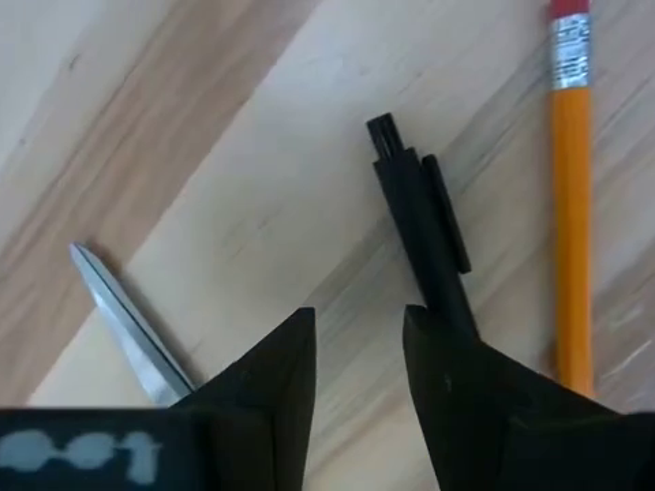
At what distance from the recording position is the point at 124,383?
0.126 metres

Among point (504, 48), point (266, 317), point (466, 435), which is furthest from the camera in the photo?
point (266, 317)

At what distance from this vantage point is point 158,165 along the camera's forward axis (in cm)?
11.0

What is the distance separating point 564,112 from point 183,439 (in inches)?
3.73

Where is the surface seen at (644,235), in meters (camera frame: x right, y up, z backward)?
(0.072, 0.002, -0.100)

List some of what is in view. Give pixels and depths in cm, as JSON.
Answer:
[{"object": "black pen", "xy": [423, 224], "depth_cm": 10.1}]

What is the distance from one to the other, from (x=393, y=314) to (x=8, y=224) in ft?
0.349

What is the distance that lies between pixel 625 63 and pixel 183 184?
10.3 cm

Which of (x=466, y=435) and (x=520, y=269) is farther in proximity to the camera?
(x=520, y=269)

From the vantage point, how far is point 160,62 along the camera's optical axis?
0.104 metres

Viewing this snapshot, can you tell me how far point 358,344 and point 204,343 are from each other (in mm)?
42

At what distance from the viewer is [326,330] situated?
11.5cm

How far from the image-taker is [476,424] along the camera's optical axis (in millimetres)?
69

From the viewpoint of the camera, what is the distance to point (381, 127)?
99 millimetres

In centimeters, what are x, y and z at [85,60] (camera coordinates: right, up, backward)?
(-5.9, 4.5, -10.7)

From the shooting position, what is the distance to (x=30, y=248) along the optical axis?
0.120 m

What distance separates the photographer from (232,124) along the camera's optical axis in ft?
0.347
